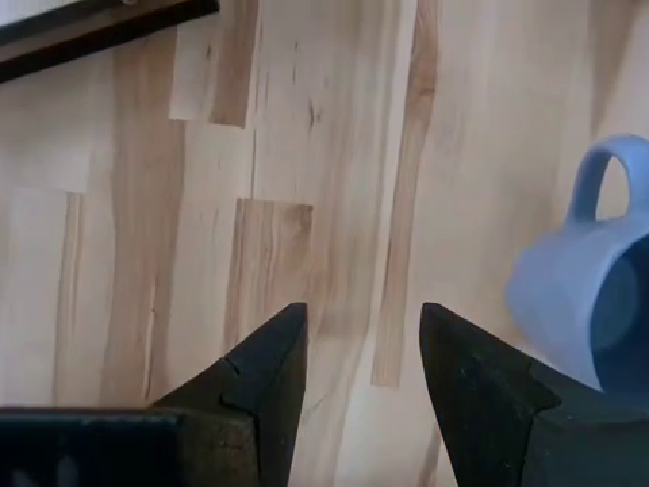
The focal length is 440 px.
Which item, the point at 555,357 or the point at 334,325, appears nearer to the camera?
the point at 555,357

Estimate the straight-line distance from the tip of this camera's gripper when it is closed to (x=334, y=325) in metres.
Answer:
0.144

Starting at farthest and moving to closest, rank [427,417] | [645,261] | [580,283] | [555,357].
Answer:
1. [427,417]
2. [645,261]
3. [555,357]
4. [580,283]

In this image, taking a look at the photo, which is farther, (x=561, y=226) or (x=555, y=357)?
(x=561, y=226)

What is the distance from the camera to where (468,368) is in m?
0.077

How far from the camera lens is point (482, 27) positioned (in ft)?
0.790

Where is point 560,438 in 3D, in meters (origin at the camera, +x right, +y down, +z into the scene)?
(0.029, 0.024, 0.053)

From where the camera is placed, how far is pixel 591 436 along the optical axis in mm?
48

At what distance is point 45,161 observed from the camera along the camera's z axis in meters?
0.255

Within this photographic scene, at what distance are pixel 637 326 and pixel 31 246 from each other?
1.127 feet

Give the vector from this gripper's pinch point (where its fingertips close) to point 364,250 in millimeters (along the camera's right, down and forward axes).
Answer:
(11, -16, 139)

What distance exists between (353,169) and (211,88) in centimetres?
9.3

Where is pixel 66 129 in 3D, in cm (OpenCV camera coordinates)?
(-14.9, -6.6, 25.4)

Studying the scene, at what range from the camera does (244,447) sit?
0.170ft

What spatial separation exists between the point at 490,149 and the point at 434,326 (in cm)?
18.0

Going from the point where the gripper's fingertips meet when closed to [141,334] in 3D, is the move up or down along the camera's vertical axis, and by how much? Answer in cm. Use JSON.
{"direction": "down", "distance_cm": 3.3}

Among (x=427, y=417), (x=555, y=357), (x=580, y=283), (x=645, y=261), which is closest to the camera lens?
(x=580, y=283)

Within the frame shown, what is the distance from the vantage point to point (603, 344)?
0.235 metres

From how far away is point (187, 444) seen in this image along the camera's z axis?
0.117 feet

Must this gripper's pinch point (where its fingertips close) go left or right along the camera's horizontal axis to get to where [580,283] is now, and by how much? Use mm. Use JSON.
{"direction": "right", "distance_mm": 81}

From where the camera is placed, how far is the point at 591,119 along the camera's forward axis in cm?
24.0

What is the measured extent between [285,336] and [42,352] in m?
0.242

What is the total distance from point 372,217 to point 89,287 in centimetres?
16.9

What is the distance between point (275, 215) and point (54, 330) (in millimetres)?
148

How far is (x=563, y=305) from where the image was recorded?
0.537 ft

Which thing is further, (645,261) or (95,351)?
(95,351)

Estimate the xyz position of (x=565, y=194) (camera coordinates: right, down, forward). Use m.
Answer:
(0.135, -0.028, 0.242)
